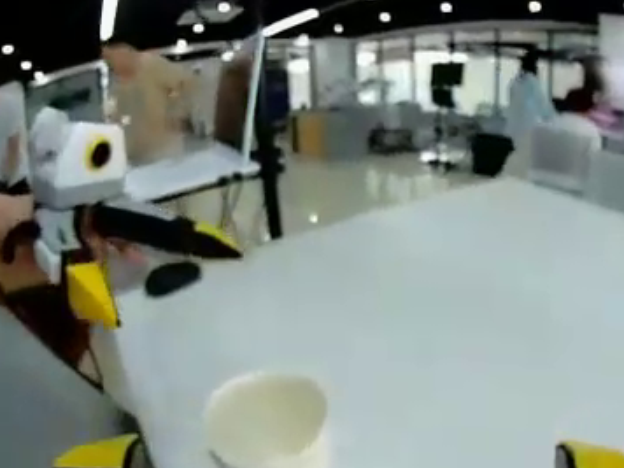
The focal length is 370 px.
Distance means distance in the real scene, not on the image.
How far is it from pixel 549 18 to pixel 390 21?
8.154ft

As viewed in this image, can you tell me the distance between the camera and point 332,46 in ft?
17.963

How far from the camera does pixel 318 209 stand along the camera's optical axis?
3384 mm

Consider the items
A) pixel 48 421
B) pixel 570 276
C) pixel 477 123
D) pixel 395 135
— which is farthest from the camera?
pixel 395 135

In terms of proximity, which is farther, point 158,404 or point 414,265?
point 414,265

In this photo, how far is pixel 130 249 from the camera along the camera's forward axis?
0.290 metres

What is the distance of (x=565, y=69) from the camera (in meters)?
4.114

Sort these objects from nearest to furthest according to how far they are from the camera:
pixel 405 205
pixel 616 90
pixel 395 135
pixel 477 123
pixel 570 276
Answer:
pixel 570 276, pixel 405 205, pixel 616 90, pixel 477 123, pixel 395 135

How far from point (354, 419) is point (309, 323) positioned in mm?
162

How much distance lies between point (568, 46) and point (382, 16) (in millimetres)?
2892

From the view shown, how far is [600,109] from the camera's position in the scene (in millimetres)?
2115

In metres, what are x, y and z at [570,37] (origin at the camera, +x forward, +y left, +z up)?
(3.851, -3.550, 3.014)

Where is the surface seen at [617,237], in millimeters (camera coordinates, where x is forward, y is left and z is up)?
(630, -680, 18)

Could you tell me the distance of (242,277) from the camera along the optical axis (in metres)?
0.570

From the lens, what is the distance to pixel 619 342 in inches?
12.99

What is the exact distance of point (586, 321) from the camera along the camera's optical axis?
15.01 inches

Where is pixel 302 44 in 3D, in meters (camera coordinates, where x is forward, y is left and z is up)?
(5.510, 0.213, 3.093)

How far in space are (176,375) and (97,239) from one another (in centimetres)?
17.4

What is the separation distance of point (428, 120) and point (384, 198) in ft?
8.173

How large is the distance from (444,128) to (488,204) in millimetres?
4811

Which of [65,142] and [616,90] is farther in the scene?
[616,90]

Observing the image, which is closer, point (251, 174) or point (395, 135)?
point (251, 174)

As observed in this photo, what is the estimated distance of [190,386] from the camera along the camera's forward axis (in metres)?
0.349
